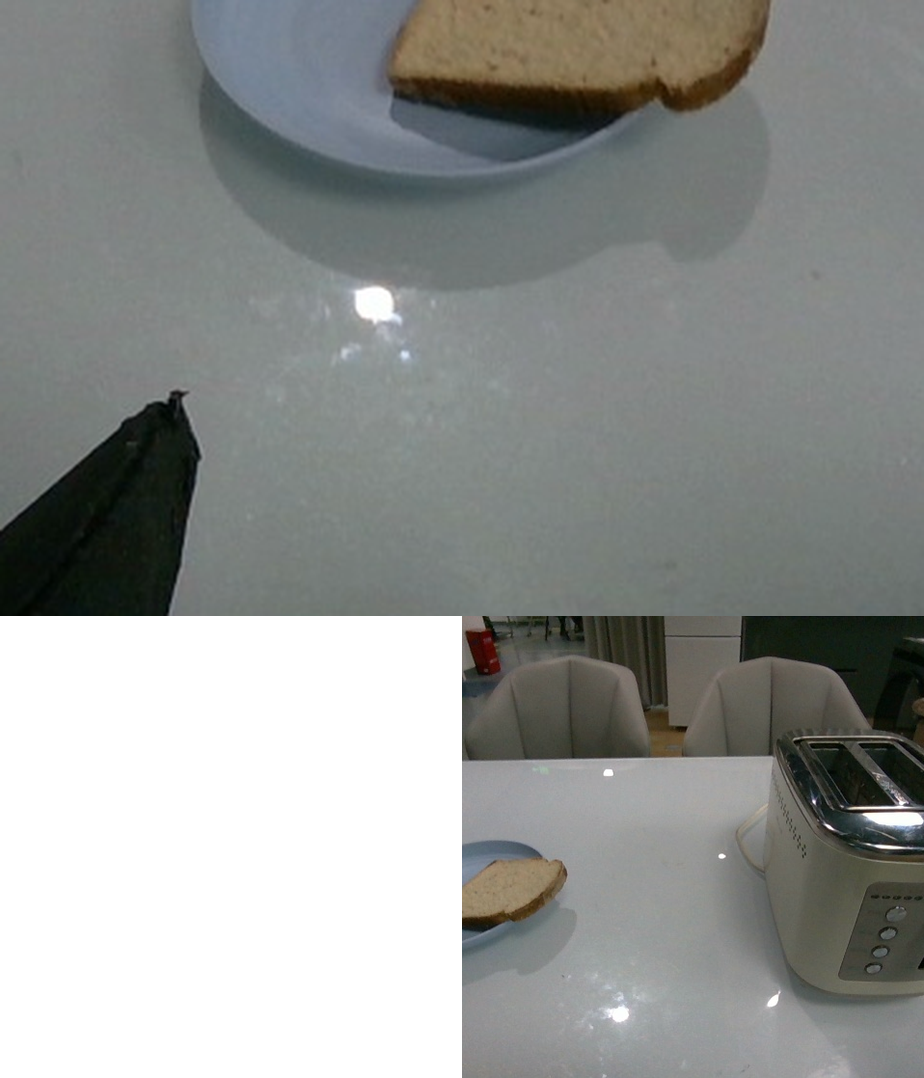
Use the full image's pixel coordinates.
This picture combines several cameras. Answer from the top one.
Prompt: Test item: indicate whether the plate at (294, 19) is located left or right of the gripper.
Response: Left.

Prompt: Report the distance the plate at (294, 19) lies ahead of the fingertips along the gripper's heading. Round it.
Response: 32cm.

